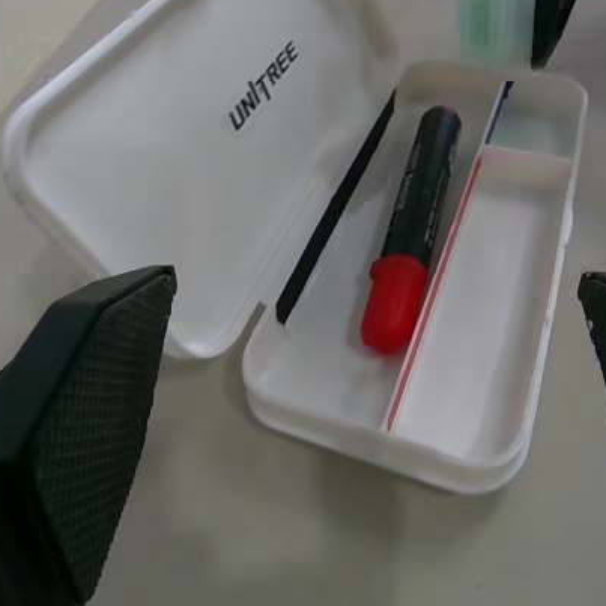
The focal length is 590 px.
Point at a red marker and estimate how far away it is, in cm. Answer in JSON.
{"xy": [403, 232], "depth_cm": 21.4}
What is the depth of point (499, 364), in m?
0.186
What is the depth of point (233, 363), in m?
0.190
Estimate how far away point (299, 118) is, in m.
0.235
